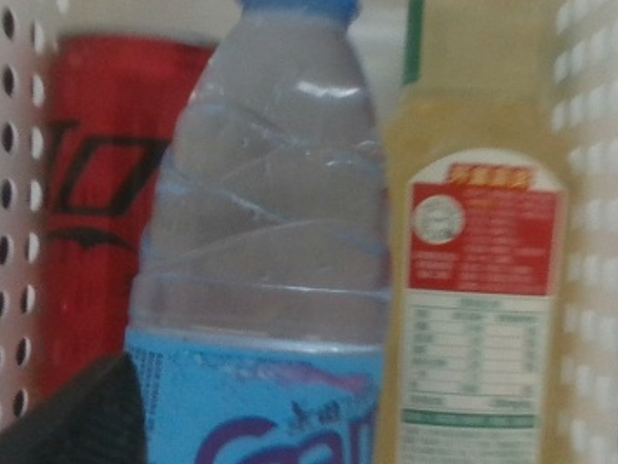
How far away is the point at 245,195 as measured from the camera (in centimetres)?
17.7

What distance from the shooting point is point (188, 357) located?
0.538 feet

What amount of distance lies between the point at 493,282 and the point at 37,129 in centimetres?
13.7

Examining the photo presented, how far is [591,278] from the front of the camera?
222 mm

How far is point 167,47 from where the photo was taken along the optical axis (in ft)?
0.77

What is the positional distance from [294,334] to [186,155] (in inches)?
1.92

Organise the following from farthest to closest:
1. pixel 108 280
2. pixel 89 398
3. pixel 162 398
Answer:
pixel 108 280 → pixel 162 398 → pixel 89 398

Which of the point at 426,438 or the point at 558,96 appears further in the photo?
the point at 558,96

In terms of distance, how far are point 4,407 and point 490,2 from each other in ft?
0.57

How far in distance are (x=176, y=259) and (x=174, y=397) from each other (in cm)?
3.0

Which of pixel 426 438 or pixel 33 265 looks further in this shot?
pixel 33 265

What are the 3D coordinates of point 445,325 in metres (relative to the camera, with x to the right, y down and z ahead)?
(0.036, 0.025, 0.207)

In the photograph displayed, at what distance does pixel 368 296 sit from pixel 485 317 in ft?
0.14

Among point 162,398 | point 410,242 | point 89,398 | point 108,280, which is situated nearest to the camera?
point 89,398

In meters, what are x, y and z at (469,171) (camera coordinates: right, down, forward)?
(0.042, -0.016, 0.205)

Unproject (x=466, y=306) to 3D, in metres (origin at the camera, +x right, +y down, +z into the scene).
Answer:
(0.042, 0.020, 0.207)

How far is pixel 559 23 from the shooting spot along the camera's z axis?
246 mm

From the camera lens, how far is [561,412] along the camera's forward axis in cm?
22.6

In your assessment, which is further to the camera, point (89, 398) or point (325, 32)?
point (325, 32)

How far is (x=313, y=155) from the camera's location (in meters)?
0.18

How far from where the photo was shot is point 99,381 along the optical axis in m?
0.11

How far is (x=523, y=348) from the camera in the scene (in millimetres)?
207

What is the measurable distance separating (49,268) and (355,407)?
111mm
